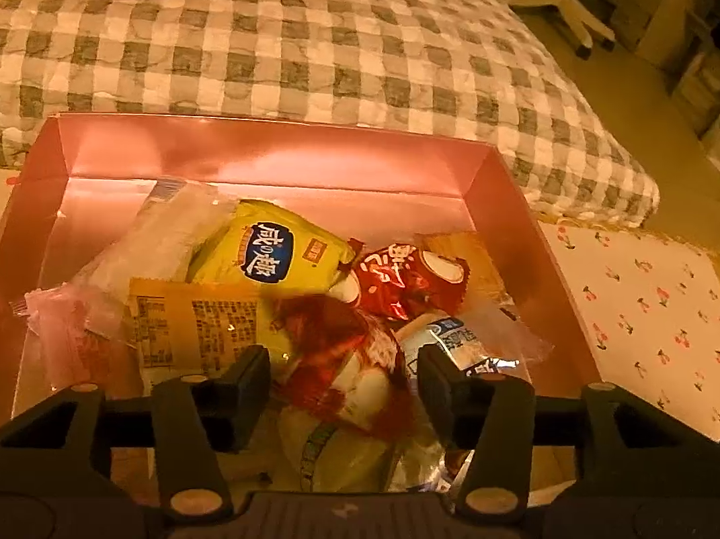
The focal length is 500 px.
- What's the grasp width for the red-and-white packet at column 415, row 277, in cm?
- Approx. 3.3 centimeters.
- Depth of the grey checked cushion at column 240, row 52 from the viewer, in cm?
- Approx. 26.8 centimeters.
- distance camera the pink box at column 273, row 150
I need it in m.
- Approx. 0.273 meters.
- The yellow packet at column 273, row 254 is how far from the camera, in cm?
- Approx. 22.2 centimeters.
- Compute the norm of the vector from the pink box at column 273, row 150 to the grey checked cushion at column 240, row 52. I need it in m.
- Approx. 0.061 meters.
